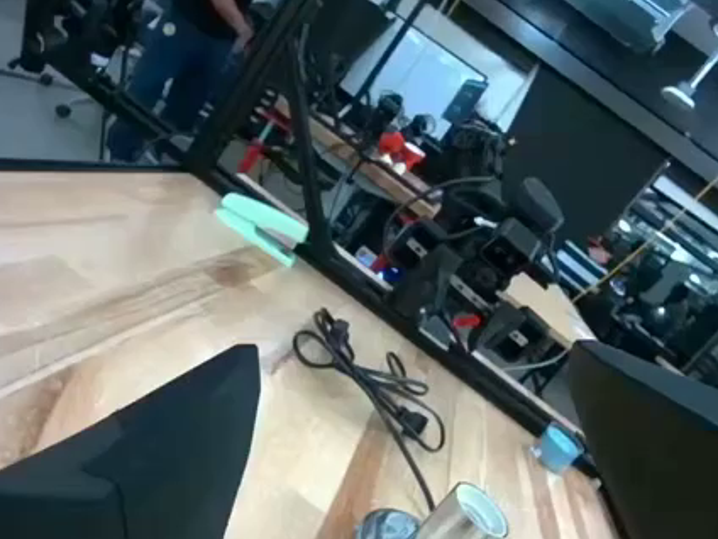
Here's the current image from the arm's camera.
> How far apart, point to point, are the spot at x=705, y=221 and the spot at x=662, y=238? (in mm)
286 mm
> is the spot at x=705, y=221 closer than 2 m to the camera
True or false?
False
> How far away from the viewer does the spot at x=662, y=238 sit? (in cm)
353.1 cm
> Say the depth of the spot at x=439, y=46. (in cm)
343.1 cm
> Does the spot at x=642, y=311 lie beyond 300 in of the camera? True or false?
False
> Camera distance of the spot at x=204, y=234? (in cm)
63.3 cm
